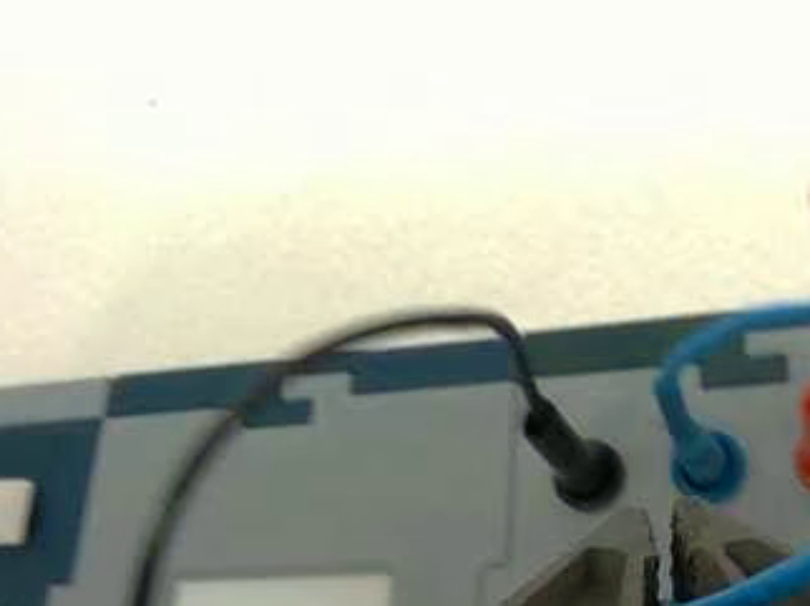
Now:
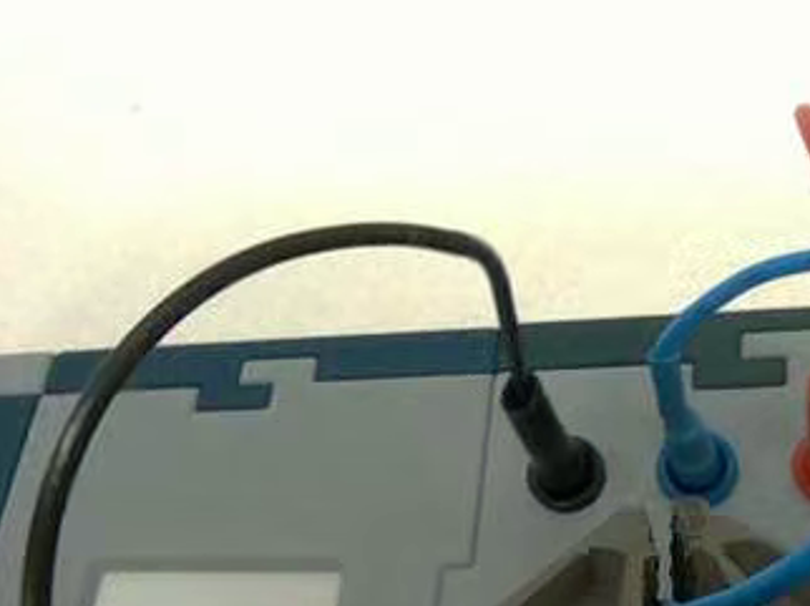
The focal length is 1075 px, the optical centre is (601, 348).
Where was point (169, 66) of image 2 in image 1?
[184, 54]
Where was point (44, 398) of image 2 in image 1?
[107, 421]
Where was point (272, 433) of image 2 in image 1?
[317, 448]
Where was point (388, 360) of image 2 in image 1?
[418, 373]
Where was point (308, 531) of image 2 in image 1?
[358, 538]
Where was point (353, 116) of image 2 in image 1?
[366, 97]
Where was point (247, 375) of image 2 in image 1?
[288, 392]
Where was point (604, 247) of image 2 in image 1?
[618, 217]
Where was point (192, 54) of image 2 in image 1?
[204, 40]
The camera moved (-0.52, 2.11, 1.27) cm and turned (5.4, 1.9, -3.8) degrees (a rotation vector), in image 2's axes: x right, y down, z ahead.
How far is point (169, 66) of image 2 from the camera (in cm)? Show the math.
In image 1: (184, 54)
Lens distortion: small
Corrected for the turn = (184, 54) rotated by (-5.4, -1.9, 3.8) degrees = (169, 130)
Disparity in y = 130 - 66 = 64 px
Pixels from centre = 130 - 348 = -218 px
Depth = (focal length * move down - pixels from centre * move ahead) / disparity = (1075 * 2.11 - (-218) * 1.27) / 64 = (2268.25 - (-276.86)) / 64 = 2545.11 / 64 = 39.8 cm
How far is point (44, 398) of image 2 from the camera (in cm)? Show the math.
In image 1: (107, 421)
Lens distortion: small
Corrected for the turn = (107, 421) rotated by (-5.4, -1.9, 3.8) degrees = (51, 491)
Disparity in y = 491 - 398 = 93 px
Pixels from centre = 491 - 348 = 143 px
Depth = (focal length * move down - pixels from centre * move ahead) / disparity = (1075 * 2.11 - 143 * 1.27) / 93 = (2268.25 - 181.61) / 93 = 2086.64 / 93 = 22.4 cm
